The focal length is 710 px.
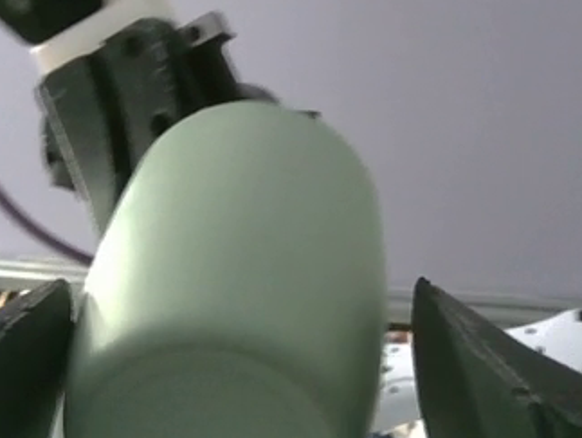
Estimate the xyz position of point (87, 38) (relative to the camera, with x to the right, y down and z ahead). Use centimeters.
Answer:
(-8.1, -7.1, 27.6)

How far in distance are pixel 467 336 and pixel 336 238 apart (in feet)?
0.114

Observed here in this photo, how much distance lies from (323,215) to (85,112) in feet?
0.472

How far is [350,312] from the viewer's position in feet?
0.410

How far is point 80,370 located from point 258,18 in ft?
2.030

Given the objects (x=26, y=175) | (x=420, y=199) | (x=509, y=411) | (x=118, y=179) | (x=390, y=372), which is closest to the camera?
(x=509, y=411)

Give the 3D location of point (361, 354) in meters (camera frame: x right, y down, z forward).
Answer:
(0.012, 0.023, 0.122)

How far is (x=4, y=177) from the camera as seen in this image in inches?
34.34

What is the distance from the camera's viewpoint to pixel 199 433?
0.382 ft

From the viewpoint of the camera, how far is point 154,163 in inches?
6.14

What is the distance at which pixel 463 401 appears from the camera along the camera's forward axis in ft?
0.355

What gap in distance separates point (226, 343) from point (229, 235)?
23 mm

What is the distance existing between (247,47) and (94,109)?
48.8 cm

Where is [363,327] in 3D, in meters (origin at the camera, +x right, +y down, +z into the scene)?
(0.013, 0.019, 0.126)

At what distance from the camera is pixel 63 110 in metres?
0.257

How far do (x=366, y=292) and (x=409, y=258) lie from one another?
0.752 metres

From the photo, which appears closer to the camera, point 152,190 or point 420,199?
point 152,190

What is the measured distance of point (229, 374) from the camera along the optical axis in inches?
4.36

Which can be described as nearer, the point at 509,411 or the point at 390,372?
the point at 509,411

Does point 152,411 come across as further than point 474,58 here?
No

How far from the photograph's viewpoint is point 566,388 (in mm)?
90

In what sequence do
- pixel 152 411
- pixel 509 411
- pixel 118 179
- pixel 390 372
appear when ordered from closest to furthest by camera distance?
pixel 509 411
pixel 152 411
pixel 118 179
pixel 390 372

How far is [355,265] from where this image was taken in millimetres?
135
